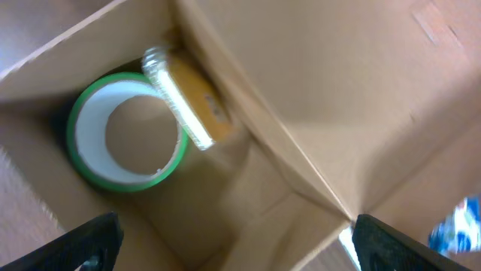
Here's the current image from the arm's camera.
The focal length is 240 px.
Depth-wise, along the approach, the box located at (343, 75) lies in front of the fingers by 3 in.
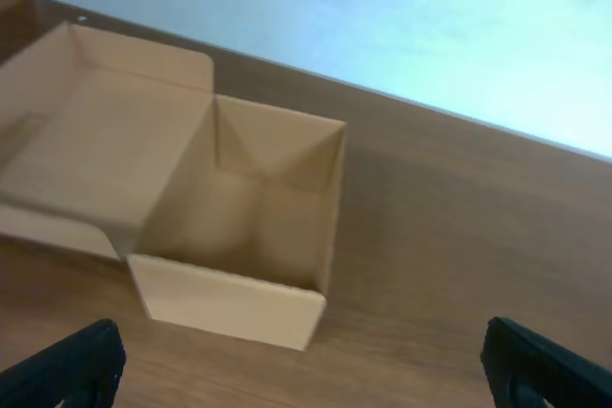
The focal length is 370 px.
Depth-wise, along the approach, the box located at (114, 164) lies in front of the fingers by 8 in.
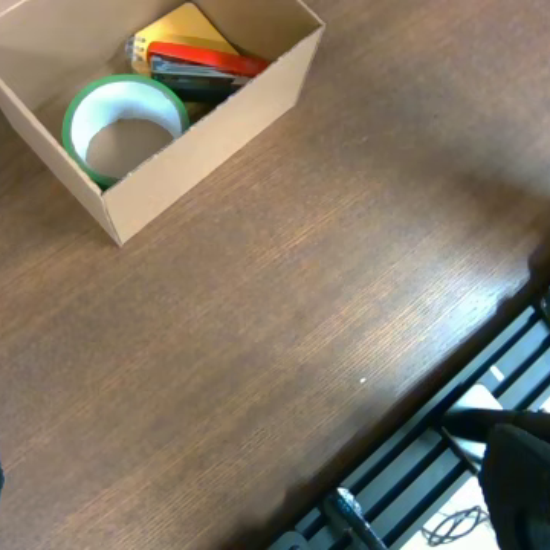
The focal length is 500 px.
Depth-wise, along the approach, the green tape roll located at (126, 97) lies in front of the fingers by 13 in.
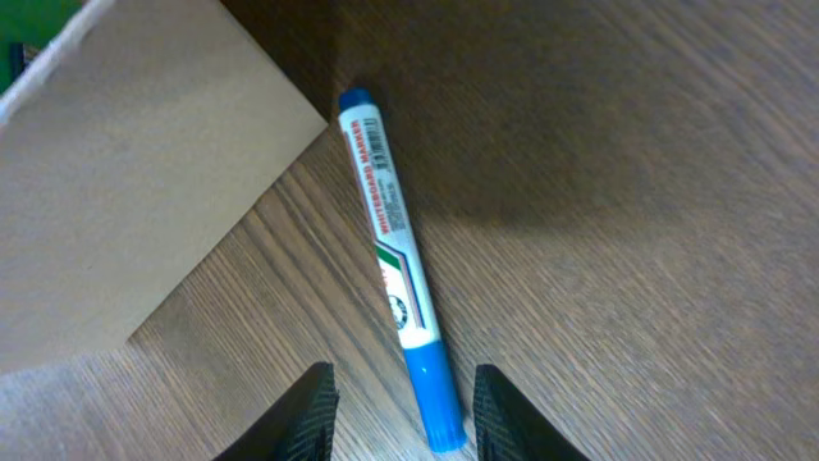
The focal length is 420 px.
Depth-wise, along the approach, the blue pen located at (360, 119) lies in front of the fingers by 4 in.
